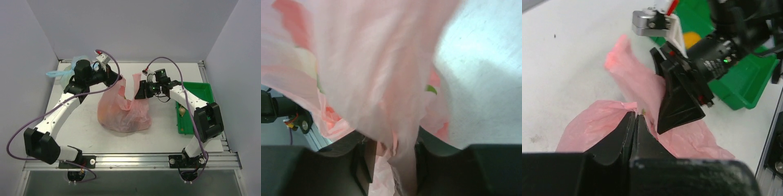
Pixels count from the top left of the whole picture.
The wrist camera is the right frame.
When the yellow-orange fruit located at (x=692, y=39) and pixel (x=564, y=78) are compared by distance to the camera, the closer is pixel (x=564, y=78).
Pixel (x=768, y=60) lies at roughly 65 cm from the camera.
The depth of pixel (x=606, y=149) is 8 cm.
The estimated depth of pixel (x=744, y=36) from the camera is 25 cm.
Between pixel (x=564, y=78) and the yellow-orange fruit located at (x=692, y=39), the distance is 35 cm.
